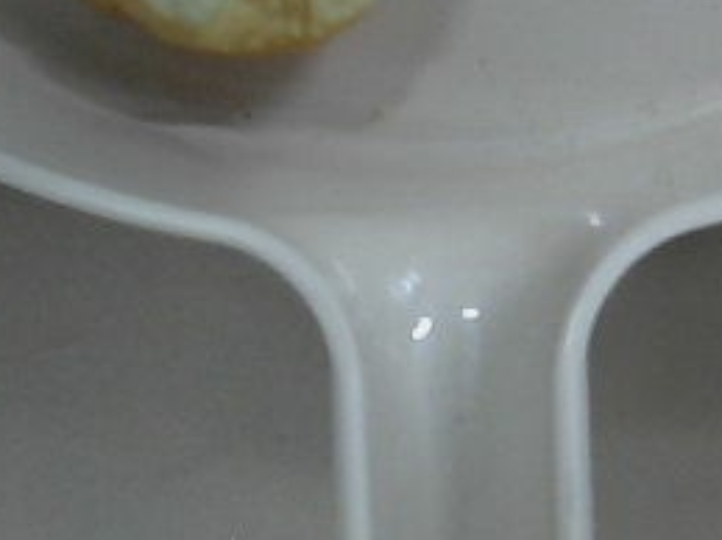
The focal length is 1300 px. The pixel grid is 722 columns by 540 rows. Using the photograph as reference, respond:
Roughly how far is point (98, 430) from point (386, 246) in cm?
10.3

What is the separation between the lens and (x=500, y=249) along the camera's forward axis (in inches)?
6.08

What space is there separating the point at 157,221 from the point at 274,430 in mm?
84

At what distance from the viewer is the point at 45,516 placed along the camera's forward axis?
0.789 ft

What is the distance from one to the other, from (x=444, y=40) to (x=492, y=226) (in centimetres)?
6.7

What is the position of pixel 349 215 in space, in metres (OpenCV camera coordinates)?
(-0.001, -0.007, 0.158)

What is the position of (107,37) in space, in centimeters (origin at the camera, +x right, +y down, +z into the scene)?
(-4.1, -3.7, 21.3)

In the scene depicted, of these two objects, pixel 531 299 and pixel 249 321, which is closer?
pixel 531 299

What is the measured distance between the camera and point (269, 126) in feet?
0.699

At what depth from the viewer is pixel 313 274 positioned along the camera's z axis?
0.150 meters

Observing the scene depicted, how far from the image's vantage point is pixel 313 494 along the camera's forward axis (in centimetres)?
23.3

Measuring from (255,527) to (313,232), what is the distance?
0.321 feet

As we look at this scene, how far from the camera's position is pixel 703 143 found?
0.621ft

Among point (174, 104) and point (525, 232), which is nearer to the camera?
point (525, 232)

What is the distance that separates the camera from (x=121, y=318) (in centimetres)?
23.4

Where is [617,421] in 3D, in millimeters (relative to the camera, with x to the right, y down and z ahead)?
(45, 27, 225)

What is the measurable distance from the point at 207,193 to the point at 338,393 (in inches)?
1.49

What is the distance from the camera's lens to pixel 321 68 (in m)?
0.215

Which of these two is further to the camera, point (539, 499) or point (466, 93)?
point (466, 93)

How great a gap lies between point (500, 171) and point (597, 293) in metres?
0.058

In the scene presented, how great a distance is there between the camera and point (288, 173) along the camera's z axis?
7.70 inches
